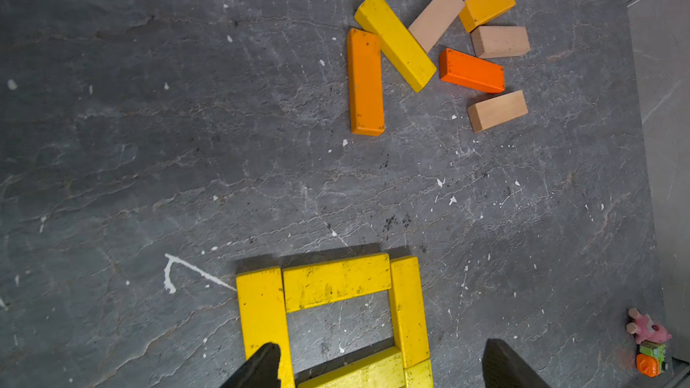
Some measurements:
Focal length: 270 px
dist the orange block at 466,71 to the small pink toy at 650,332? roughly 48.8 centimetres
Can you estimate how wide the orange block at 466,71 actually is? roughly 3.5 centimetres
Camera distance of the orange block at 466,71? roughly 30.3 centimetres
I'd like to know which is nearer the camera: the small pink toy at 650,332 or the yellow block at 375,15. the yellow block
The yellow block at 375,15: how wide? roughly 3.3 centimetres
